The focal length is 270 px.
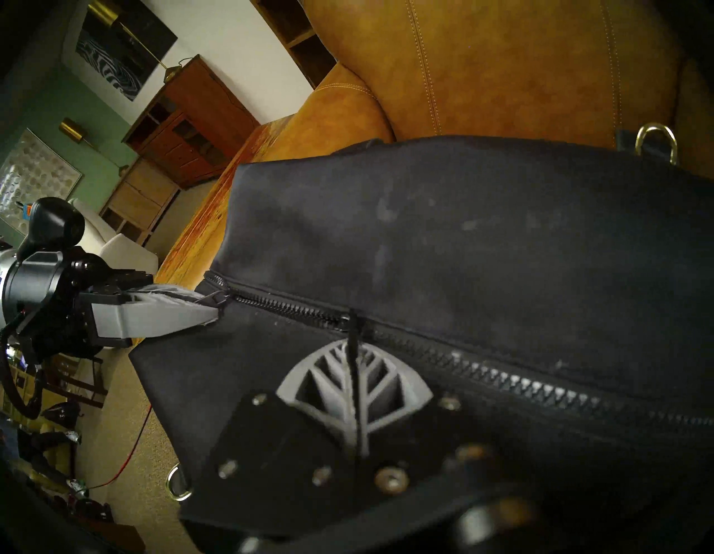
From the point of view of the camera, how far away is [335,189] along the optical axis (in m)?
0.149

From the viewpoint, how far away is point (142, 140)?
2.535 m

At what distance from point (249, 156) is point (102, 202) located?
318.6 cm

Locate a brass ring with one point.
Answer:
(657,143)

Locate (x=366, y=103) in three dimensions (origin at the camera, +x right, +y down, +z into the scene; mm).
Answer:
(27, -340, 524)

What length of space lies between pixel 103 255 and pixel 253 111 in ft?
5.462

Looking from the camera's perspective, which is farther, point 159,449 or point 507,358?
point 159,449

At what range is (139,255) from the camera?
2.082 m

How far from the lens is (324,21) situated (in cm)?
47.4

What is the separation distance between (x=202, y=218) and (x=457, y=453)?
124.0cm

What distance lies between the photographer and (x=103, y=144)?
108.89 inches

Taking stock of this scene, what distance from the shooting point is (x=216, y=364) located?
15.0 centimetres

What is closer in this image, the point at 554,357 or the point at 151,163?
the point at 554,357

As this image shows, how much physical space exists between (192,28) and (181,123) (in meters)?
0.789

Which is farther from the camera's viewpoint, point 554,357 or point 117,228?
point 117,228

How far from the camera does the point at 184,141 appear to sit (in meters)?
2.248

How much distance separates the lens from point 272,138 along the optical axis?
115.2 cm

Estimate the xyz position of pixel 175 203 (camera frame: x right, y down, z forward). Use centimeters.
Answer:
(-223.5, -85.4, 320.1)
